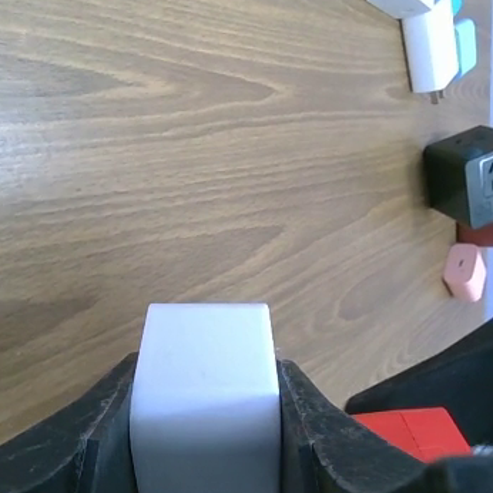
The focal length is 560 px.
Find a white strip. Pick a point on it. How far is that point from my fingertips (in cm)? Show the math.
Where the fingertips would meet: pixel (212, 366), depth ≈ 14.9 cm
White strip: pixel (204, 403), depth ≈ 11.3 cm
Forward = object depth − fingertip depth = 11.3 − 14.9 = -3.6 cm
Right of the fingertips ≈ 0.0 cm
Down from the fingertips ≈ 0.4 cm
Straight-line distance = √(forward² + right² + down²) = √((-3.6)² + 0.0² + 0.4²) = 3.6 cm
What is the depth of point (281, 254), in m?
0.31
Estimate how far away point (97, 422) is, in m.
0.10
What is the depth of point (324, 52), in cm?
32.8
